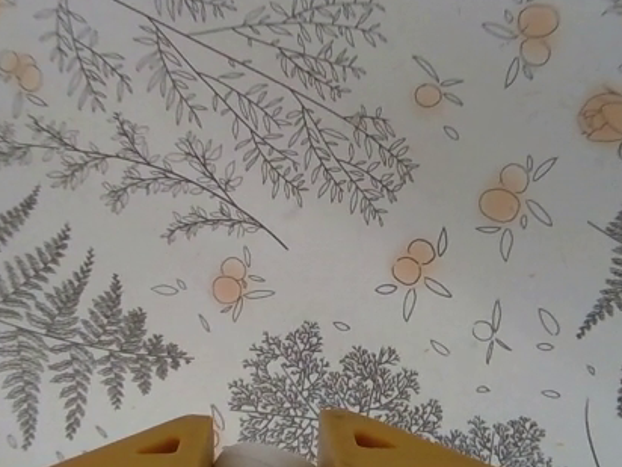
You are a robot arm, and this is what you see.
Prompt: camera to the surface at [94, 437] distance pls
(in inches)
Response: 8.2

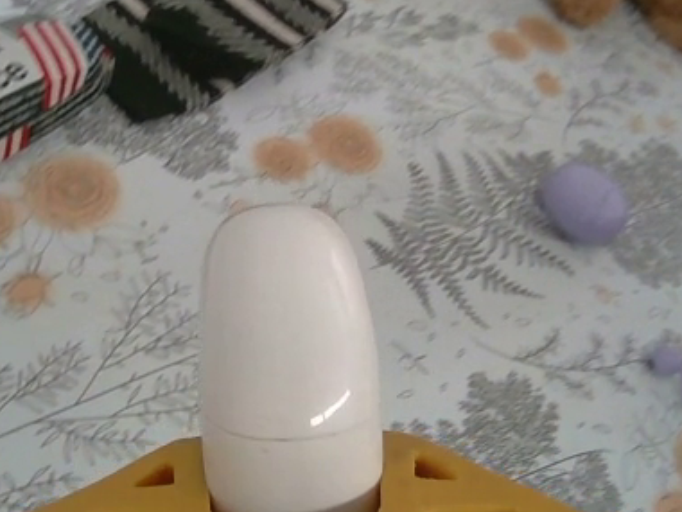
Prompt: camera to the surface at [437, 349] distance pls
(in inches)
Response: 13.1

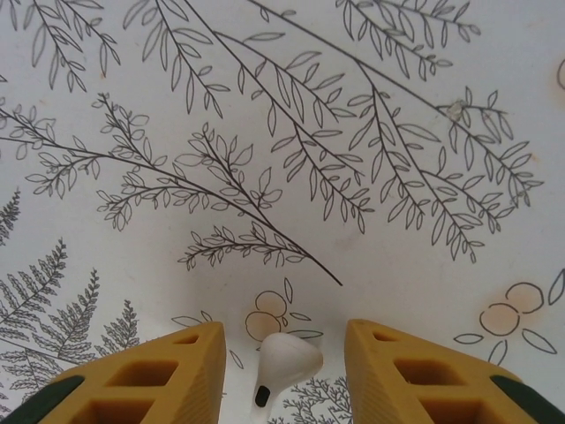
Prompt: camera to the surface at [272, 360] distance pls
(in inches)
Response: 3.6

